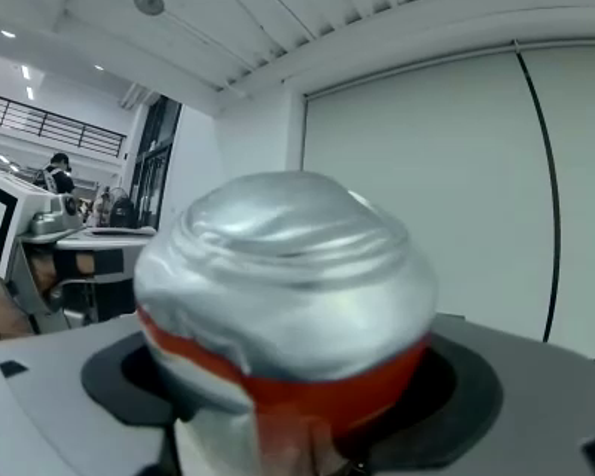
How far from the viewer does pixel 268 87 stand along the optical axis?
1803 millimetres

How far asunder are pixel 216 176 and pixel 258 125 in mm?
727

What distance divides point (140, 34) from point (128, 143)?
5621mm

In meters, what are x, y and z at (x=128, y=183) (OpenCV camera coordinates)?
(-4.787, -1.390, 5.250)

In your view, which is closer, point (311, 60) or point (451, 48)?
point (451, 48)

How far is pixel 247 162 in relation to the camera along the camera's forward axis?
76.24 inches

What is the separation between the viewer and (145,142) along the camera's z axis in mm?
4975

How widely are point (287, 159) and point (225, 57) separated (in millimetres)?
1202

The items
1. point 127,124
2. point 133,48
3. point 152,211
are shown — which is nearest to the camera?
point 133,48

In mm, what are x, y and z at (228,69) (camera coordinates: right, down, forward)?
(-673, -1652, 1764)

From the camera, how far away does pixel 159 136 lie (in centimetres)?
439.6

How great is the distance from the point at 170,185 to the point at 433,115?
3251mm

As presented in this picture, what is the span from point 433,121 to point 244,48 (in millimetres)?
1645

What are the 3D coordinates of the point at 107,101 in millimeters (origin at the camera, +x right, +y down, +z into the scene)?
(-6036, -4100, 4858)

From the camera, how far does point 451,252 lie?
1168 mm

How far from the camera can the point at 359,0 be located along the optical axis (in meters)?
0.972

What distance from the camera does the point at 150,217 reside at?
4.130m

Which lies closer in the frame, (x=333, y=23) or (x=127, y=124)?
(x=333, y=23)

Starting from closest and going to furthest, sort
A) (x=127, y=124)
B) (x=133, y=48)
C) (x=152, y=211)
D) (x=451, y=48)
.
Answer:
(x=451, y=48) < (x=133, y=48) < (x=152, y=211) < (x=127, y=124)

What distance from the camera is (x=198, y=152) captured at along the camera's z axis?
2489mm

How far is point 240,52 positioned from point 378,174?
5.327ft

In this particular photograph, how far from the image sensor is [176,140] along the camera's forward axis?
295.8 centimetres

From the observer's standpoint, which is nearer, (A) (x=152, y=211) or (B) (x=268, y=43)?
(B) (x=268, y=43)
